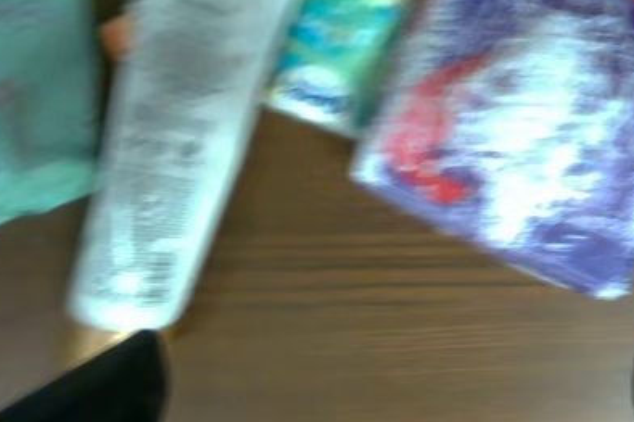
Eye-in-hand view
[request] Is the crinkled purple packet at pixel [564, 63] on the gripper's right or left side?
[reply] right
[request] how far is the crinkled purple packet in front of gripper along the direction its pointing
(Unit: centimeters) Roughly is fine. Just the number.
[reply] 13
